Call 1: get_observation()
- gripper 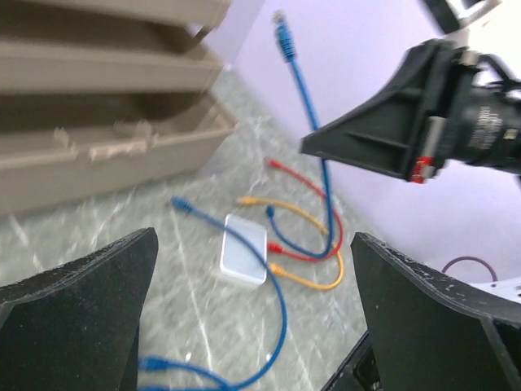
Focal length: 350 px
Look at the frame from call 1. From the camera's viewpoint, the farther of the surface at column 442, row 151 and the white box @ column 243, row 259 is the white box @ column 243, row 259.
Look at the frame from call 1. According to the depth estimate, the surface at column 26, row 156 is 0.327m from the camera.
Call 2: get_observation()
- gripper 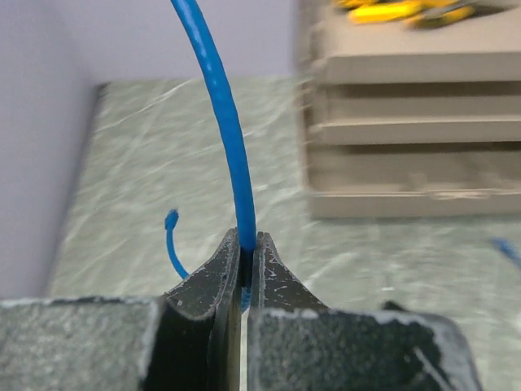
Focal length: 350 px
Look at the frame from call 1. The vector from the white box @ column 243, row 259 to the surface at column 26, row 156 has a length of 0.284m.
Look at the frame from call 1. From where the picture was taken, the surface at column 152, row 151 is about 0.445m away.
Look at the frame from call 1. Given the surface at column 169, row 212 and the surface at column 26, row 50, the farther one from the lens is the surface at column 169, row 212.
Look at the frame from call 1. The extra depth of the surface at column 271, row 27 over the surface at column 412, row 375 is 0.783m.
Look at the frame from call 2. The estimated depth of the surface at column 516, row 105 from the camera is 0.488m.
